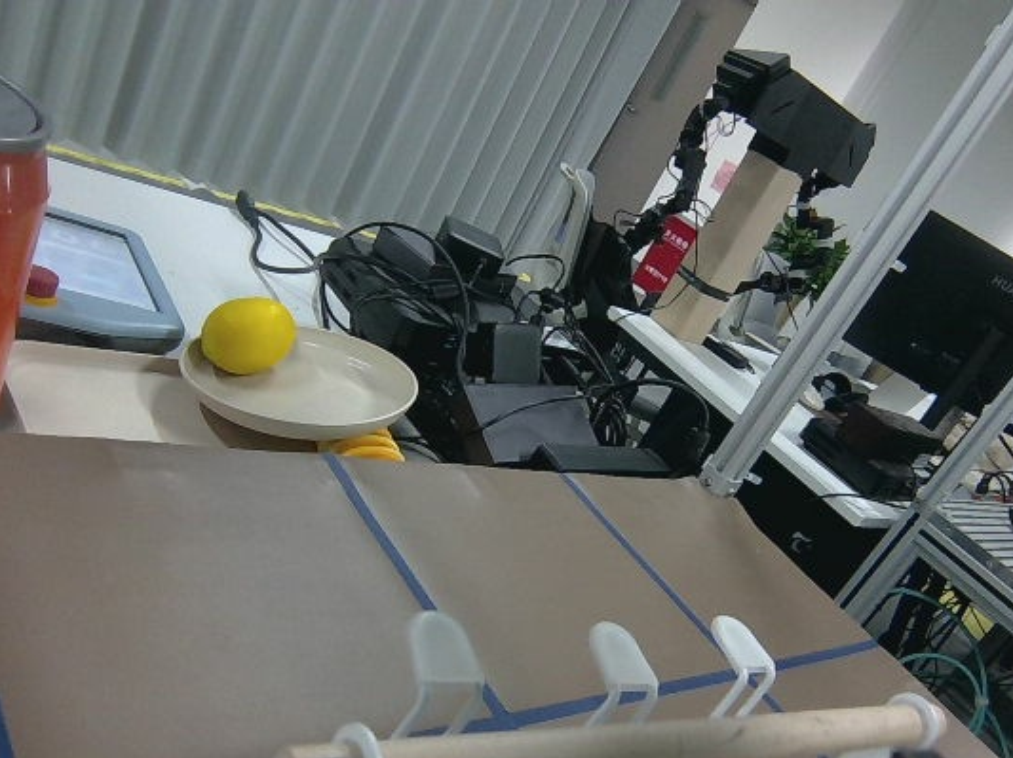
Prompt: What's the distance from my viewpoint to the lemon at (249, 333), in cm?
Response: That's 75.0 centimetres.

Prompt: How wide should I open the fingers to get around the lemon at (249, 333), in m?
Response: 0.078 metres or so.

